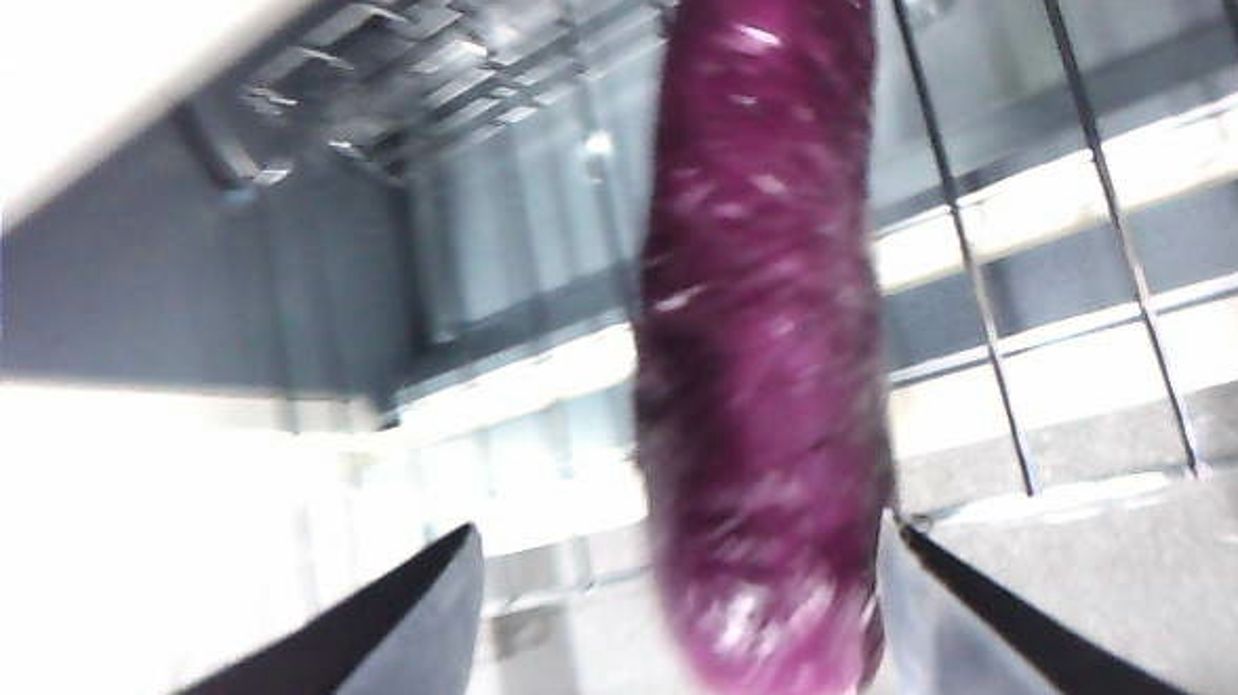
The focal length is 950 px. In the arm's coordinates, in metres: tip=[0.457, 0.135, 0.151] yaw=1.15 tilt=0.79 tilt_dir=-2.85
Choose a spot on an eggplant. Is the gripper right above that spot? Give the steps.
Eggplant: at (769, 312)
Going straight down, the gripper lands at: (698, 589)
Offset right in the image ≈ 0.010 m
Offset up in the image ≈ 0.036 m
Image right, in the arm's axes = (cos(yaw), sin(yaw)) = (cos(1.15), sin(1.15)) = (0.408, 0.913)
Image up, in the arm's axes = (-sin(yaw), cos(yaw)) = (-0.913, 0.408)
Move = offset right × image right + offset up × image up = 0.010 × (0.408, 0.913) + 0.036 × (-0.913, 0.408) = (-0.029, 0.024) m
New position = tip + move = (0.457, 0.135) + (-0.029, 0.024) = (0.428, 0.159) m
Distance to move = √((-0.029)² + 0.024²) = 0.038 m
Lined up (within 0.02 m)? 0.038 ≥ 0.02, so no
